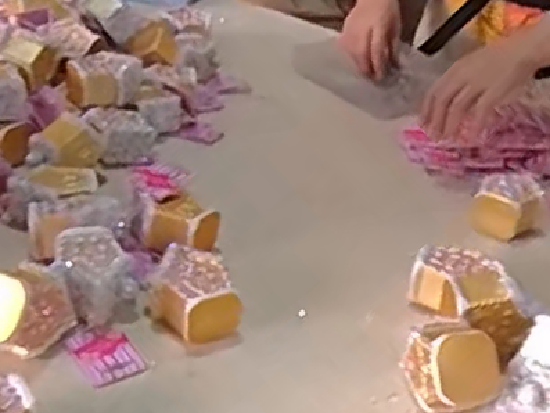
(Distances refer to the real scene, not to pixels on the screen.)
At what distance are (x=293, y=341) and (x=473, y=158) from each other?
1.503 feet

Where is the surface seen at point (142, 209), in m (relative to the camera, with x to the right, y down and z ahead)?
(-0.131, 0.003, 0.802)

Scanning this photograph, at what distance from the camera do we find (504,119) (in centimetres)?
114.3

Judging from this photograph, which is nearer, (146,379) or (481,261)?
(146,379)

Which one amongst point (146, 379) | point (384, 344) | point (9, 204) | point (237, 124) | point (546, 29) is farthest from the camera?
point (237, 124)

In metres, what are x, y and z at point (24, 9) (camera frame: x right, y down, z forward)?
(-0.335, -0.263, 1.084)

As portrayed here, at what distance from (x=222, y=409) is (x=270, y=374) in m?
0.058

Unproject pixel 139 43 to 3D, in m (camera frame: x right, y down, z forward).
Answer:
(-0.189, -0.227, 1.135)

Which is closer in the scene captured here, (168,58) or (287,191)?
(287,191)

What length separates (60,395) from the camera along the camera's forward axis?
0.621 metres

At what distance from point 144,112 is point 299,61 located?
0.352 metres

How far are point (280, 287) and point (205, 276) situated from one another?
95mm

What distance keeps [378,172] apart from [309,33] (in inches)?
13.40

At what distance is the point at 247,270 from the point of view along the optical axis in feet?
2.601

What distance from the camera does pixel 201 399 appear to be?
2.086ft

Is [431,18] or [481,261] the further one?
[431,18]

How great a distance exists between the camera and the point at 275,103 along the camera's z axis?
1.258 m

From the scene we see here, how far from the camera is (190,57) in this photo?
121.6 centimetres

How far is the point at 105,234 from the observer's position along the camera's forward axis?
0.740m

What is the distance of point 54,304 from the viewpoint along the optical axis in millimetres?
661

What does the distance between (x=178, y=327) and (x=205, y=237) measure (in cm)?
13.2

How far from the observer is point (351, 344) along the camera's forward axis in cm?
72.5

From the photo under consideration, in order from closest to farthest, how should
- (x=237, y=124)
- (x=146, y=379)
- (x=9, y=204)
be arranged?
(x=146, y=379) < (x=9, y=204) < (x=237, y=124)
